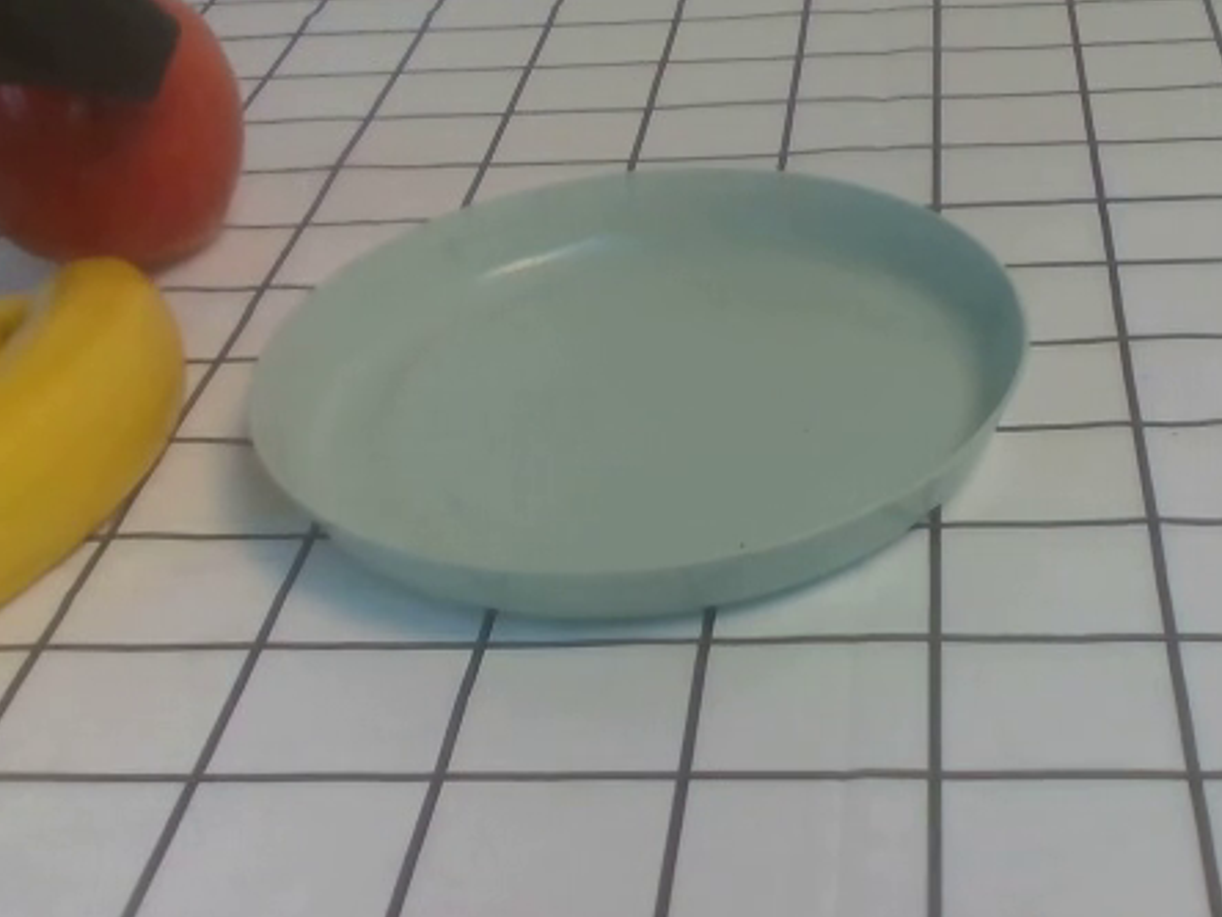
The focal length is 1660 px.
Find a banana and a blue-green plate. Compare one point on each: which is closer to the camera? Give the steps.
Banana: pixel (50, 430), depth ≈ 36.7 cm
Blue-green plate: pixel (628, 381), depth ≈ 42.3 cm
Depths: 36.7 < 42.3
Answer: banana
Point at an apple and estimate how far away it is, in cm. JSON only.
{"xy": [105, 141], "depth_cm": 42.4}
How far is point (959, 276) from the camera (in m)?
0.432
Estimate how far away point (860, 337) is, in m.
0.431
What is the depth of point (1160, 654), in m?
0.338
